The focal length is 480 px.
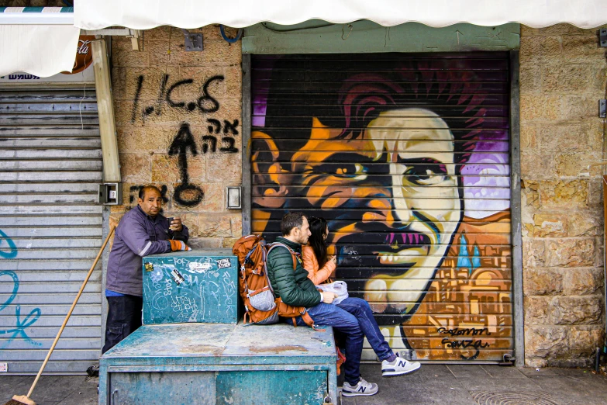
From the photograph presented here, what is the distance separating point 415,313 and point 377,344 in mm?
1058

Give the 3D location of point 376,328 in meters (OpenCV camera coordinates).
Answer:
(0.66, 1.15, 4.38)

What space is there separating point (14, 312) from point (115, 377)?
2593mm

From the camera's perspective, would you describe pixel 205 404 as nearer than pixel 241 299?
Yes

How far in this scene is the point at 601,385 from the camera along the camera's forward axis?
4.66 meters

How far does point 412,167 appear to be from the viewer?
524 cm

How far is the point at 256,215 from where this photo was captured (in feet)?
17.2

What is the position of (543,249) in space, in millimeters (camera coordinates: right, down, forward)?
(2551, 498, 5105)

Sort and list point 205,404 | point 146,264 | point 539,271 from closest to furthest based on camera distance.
point 205,404, point 146,264, point 539,271

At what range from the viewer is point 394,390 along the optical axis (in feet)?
14.8

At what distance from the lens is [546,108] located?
514 cm

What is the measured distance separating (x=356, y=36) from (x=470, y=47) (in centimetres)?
124

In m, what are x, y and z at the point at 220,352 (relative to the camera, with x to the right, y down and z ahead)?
(-0.58, 1.04, 3.35)

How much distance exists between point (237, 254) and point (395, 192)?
78.8 inches

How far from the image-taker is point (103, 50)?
4859 millimetres

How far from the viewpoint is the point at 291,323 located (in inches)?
162

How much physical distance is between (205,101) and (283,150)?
0.99 m

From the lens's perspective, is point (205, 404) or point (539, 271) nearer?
point (205, 404)

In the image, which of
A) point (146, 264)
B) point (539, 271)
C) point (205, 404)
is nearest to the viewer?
point (205, 404)

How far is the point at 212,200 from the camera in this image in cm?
517

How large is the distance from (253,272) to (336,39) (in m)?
2.73

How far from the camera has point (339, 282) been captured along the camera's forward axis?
4.44m

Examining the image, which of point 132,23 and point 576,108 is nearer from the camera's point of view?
point 132,23
